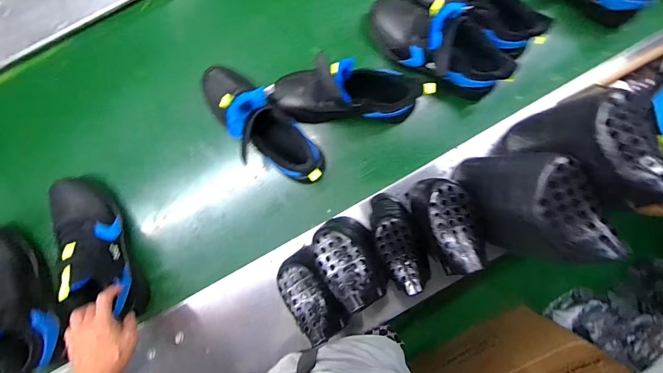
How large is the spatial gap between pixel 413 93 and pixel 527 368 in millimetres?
938

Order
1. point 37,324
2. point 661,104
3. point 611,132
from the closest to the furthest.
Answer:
1. point 611,132
2. point 661,104
3. point 37,324

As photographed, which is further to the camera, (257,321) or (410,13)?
(257,321)

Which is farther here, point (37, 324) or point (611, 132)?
point (37, 324)

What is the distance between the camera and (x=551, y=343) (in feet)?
3.586

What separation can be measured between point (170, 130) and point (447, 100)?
1.906ft

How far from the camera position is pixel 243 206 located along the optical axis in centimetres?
68.7

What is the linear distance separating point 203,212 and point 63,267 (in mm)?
243

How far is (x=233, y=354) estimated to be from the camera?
729 mm

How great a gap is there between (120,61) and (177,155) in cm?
21.1

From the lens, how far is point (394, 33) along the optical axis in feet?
2.110

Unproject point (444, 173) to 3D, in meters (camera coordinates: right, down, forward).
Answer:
(0.233, -0.027, 0.675)

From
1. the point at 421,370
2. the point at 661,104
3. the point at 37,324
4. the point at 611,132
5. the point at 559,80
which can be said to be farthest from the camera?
the point at 421,370

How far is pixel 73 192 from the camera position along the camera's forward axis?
0.624 meters

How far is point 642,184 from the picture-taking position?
39.8cm

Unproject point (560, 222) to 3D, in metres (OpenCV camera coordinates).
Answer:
(0.307, 0.048, 0.440)

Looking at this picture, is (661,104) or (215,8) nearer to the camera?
(661,104)

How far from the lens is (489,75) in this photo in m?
0.592

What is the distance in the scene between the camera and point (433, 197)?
1.661ft

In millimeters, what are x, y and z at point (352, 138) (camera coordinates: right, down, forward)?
(44, -102, 701)

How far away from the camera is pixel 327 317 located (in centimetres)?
51.5

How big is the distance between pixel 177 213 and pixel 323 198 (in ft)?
0.995

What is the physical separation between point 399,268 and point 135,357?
1.833 feet
